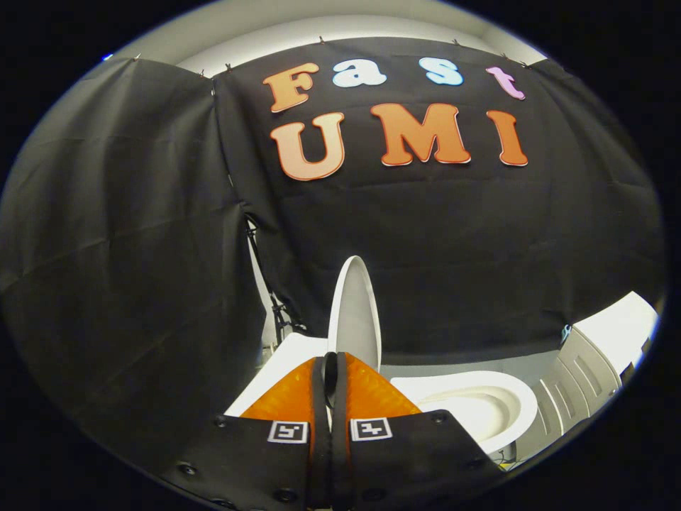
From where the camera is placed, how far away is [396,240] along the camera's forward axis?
107.1cm

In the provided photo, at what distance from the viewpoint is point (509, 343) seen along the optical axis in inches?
42.90

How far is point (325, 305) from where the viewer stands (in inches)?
53.33

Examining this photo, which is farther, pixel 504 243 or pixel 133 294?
pixel 504 243

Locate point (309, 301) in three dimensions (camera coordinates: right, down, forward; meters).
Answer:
(-0.189, 0.328, 1.400)

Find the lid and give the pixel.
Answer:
[355,313]

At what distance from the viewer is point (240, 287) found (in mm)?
1093

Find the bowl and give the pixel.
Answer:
(479, 408)

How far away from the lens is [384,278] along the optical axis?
1149 mm

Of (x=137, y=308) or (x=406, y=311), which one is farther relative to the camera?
(x=406, y=311)

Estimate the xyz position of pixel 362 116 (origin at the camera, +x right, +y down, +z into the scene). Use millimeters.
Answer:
(111, -737, 893)

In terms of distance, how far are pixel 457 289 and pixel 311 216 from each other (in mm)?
856

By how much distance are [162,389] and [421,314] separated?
4.215 ft

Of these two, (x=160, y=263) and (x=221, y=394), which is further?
(x=221, y=394)

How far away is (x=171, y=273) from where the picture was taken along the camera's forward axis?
697 millimetres

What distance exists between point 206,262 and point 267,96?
104.3 centimetres

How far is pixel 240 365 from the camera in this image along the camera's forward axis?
3.216 feet

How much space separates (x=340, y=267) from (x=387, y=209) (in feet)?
1.39

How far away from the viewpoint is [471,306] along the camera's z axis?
3.552 feet
